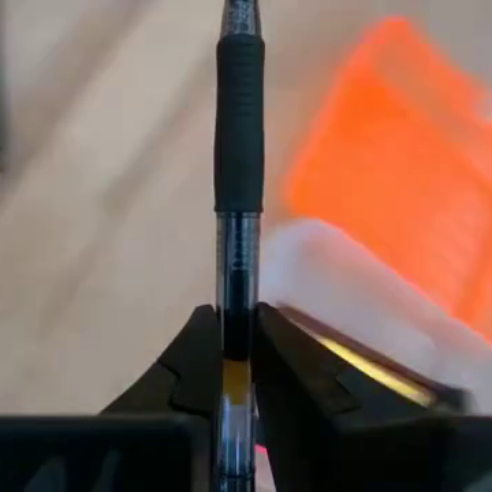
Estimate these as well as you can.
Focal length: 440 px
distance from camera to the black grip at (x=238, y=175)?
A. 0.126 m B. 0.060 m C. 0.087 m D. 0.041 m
C

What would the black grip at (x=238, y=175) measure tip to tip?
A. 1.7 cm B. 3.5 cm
B

